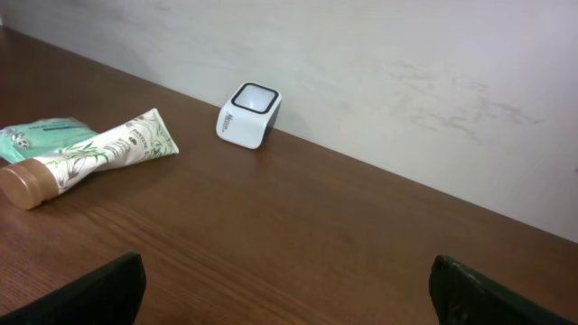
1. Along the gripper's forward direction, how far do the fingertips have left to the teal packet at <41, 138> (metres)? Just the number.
0.260
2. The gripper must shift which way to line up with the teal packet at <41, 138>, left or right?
left
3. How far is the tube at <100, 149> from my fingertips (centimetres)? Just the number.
34.8
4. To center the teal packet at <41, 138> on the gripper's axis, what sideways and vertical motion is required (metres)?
0.301 left / 0.050 down
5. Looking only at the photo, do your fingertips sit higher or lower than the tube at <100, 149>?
lower
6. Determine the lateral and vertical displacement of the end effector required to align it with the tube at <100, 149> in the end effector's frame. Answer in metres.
0.228 left / 0.063 down
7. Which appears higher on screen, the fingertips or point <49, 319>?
the fingertips
